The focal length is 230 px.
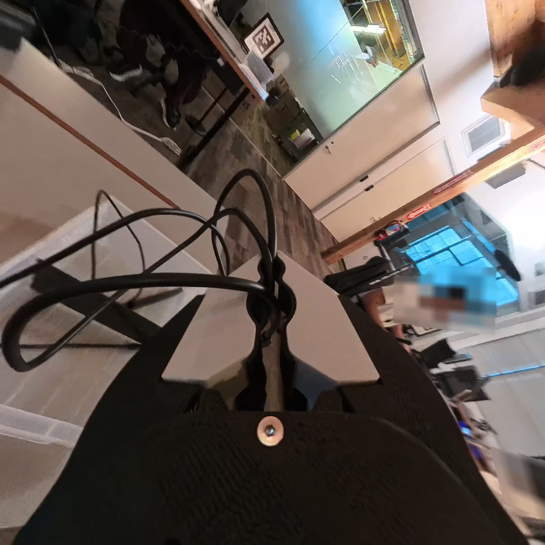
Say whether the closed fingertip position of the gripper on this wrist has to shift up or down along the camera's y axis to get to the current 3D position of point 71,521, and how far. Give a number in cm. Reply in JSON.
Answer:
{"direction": "down", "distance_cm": 5.6}

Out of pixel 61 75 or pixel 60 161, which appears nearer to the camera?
pixel 60 161

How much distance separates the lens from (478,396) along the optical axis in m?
3.378

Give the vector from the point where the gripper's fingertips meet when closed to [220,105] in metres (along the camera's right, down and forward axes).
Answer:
(-0.781, -2.496, 3.276)

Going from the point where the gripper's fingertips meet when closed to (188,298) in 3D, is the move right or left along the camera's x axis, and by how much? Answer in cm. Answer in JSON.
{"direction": "left", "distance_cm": 16.9}

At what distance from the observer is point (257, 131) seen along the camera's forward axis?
14.348 feet

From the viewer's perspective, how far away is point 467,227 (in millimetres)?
4486

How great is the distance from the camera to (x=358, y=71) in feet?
10.178

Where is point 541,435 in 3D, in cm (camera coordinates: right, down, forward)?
(500.1, 303.6, 425.7)

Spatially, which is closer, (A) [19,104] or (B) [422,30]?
(A) [19,104]

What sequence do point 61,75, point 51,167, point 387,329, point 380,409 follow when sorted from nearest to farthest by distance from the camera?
point 380,409
point 51,167
point 61,75
point 387,329

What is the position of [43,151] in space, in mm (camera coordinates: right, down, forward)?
(-424, -225, 424)

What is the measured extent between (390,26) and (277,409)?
4371 millimetres

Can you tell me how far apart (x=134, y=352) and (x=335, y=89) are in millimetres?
4112

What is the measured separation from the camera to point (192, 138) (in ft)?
7.676

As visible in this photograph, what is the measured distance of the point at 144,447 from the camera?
48 mm

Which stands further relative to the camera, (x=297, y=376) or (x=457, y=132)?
(x=457, y=132)

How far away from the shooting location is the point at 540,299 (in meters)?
4.643

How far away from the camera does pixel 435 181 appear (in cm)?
421.4

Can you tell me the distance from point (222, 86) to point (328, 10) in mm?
1556

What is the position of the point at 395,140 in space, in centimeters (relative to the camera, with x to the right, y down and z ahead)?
(200.7, -214.6, 372.1)

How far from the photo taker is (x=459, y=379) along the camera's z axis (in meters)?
3.610

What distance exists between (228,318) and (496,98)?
485.0 cm

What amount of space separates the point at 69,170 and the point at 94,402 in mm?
426

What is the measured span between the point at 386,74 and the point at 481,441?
4.627 metres

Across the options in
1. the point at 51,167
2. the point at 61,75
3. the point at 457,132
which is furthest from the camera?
the point at 457,132

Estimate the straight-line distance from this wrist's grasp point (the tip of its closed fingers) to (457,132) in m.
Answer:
5.014
